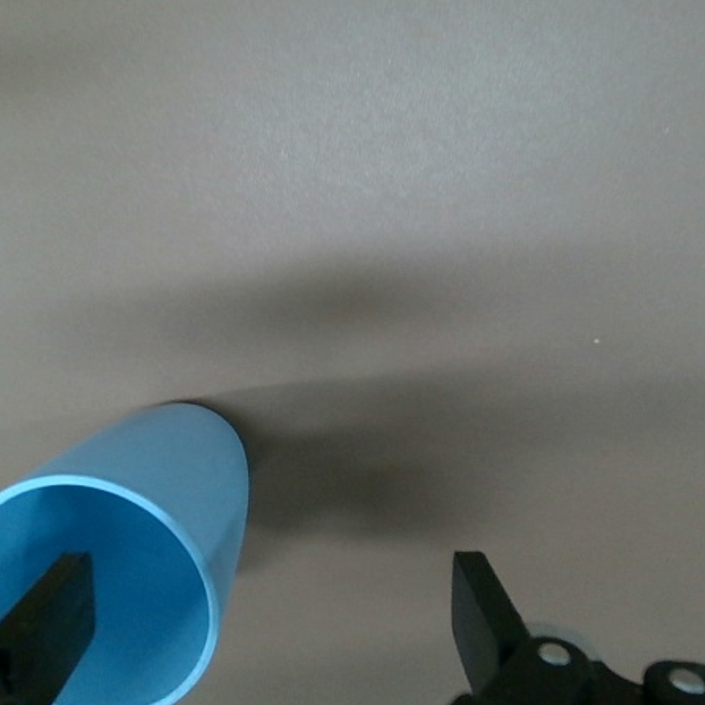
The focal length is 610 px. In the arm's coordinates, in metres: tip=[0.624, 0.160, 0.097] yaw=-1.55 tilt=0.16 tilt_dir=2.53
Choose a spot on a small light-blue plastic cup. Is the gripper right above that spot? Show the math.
Small light-blue plastic cup: at (147, 497)
Spot straight below the gripper: (312, 424)
Offset right in the image: about -0.035 m
Offset up in the image: about 0.018 m (as if seen from straight overhead; perspective puts the point's pixel below the landing spot)
Image right, in the arm's axes = (cos(yaw), sin(yaw)) = (cos(-1.55), sin(-1.55)) = (0.021, -1.000)
Image up, in the arm's axes = (-sin(yaw), cos(yaw)) = (1.000, 0.021)
Move = offset right * image right + offset up * image up = -0.035 * (0.021, -1.000) + 0.018 * (1.000, 0.021) = (0.017, 0.035) m
Target = tip + move = (0.624, 0.160) + (0.017, 0.035) = (0.641, 0.195) m
Distance to move = sqrt(0.017^2 + 0.035^2) = 0.039 m
Lined up (within 0.02 m)? 0.039 >= 0.02, so no
